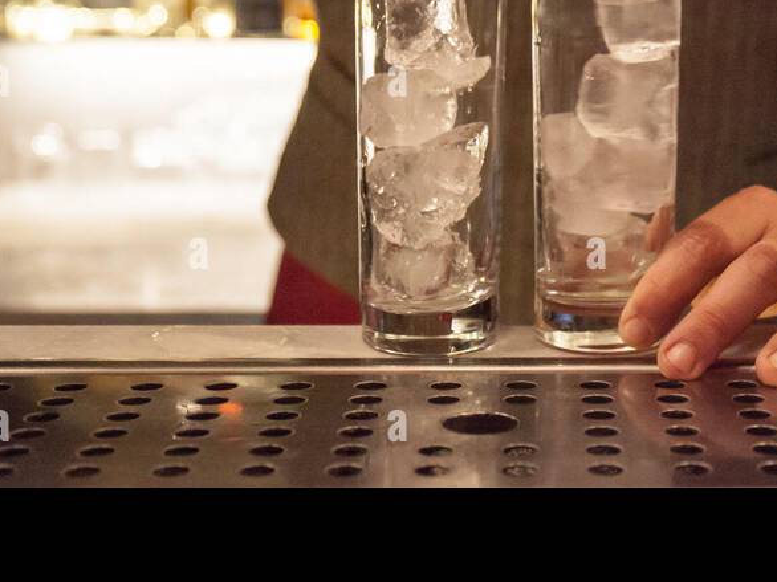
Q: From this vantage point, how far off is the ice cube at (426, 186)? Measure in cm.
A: About 75.7 cm.
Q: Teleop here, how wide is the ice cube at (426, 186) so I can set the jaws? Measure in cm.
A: It measures about 3.0 cm.
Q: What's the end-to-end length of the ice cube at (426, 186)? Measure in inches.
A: About 1.8 in.
